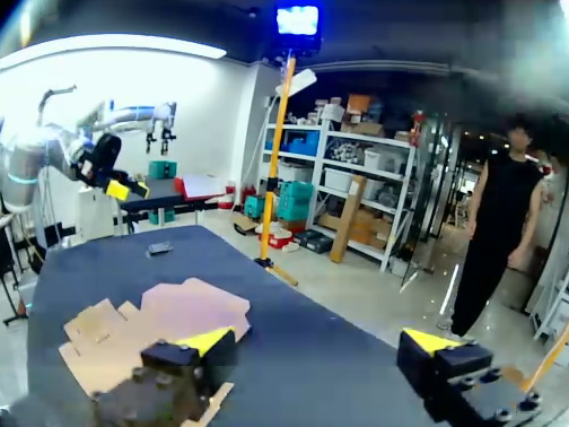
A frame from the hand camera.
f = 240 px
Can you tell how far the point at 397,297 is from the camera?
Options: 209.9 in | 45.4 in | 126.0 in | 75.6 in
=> 75.6 in
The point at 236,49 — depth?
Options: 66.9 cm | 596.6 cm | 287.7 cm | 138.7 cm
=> 287.7 cm
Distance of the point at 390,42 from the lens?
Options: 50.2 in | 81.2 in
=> 81.2 in
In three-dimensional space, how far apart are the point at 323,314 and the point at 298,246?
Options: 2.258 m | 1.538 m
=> 2.258 m
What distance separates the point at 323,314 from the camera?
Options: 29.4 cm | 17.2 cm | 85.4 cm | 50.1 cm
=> 50.1 cm
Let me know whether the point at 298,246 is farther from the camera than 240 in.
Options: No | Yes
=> No
